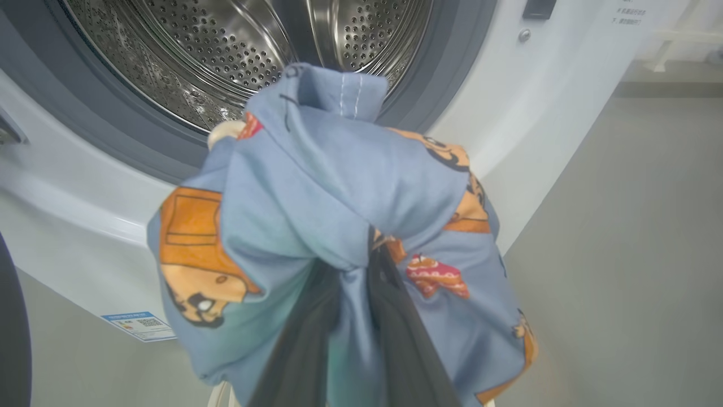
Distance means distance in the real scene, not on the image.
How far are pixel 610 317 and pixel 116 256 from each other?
707mm

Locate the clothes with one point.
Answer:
[339, 186]

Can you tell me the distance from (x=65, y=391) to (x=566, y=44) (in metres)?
0.73

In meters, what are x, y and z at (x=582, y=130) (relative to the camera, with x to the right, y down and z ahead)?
(0.204, -0.063, 0.249)

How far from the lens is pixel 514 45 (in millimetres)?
200

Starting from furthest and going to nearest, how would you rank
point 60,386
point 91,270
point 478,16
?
1. point 60,386
2. point 91,270
3. point 478,16

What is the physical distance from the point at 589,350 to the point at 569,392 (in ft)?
0.27

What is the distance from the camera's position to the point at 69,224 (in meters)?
0.23

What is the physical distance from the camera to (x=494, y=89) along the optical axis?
0.732 feet

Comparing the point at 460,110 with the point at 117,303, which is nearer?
the point at 460,110

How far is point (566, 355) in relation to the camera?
41.4 centimetres

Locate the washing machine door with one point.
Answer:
(11, 338)

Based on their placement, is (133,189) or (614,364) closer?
(133,189)

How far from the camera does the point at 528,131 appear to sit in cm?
24.0

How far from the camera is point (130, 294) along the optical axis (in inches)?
12.28

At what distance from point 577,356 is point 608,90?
0.41 meters

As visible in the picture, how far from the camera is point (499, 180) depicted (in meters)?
0.28

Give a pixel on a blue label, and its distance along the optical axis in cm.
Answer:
[138, 325], 37.0 cm

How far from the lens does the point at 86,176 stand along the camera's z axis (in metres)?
0.21

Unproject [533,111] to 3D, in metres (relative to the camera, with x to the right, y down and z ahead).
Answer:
(0.146, -0.074, 0.231)
